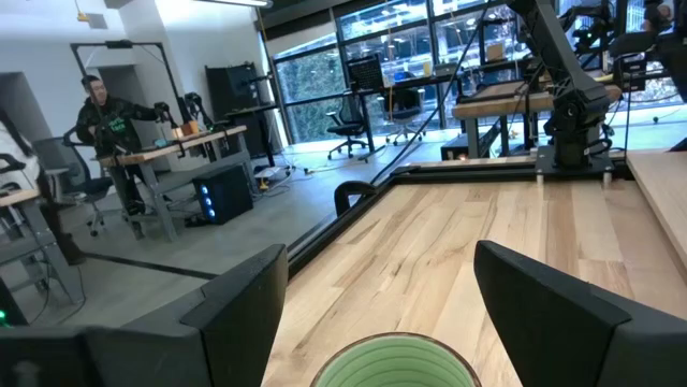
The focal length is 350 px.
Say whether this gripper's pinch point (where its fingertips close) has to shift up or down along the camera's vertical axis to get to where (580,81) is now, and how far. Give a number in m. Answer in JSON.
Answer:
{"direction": "up", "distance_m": 0.222}

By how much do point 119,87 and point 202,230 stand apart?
83.58 inches

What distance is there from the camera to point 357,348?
0.658ft

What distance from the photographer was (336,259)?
53.6cm

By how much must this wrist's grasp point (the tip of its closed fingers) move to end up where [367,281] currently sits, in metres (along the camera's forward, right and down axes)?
(0.350, 0.017, 0.091)

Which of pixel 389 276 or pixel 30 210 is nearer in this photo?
pixel 389 276

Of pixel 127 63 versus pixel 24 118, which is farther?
pixel 127 63

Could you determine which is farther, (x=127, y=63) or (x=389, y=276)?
(x=127, y=63)

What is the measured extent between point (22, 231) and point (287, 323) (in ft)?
9.516

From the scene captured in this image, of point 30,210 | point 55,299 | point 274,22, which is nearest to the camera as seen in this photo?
point 30,210

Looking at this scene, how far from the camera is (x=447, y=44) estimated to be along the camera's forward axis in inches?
168.50

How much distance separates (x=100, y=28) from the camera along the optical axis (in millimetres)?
4150

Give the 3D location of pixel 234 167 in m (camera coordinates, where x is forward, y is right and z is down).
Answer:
(3.573, -1.154, -0.309)

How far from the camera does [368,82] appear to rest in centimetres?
435.5

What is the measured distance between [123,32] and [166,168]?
211.5 centimetres

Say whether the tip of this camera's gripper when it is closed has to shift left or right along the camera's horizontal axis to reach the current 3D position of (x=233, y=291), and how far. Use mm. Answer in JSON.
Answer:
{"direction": "left", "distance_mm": 34}

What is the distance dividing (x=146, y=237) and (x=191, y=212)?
0.495 m

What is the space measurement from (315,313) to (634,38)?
1.886 ft

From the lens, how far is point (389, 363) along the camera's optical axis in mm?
206

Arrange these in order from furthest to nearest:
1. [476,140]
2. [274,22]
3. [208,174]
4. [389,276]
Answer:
[274,22]
[208,174]
[476,140]
[389,276]

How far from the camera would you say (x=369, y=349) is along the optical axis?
0.665 feet

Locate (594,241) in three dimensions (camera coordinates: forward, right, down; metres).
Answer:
(0.443, 0.318, 0.057)

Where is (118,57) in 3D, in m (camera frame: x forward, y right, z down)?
(3.991, -2.647, -1.619)

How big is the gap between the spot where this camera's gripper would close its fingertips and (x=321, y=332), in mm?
302

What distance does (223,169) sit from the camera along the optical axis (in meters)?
3.522

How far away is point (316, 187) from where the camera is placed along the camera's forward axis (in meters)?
4.008

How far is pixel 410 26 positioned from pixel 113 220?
433.1cm
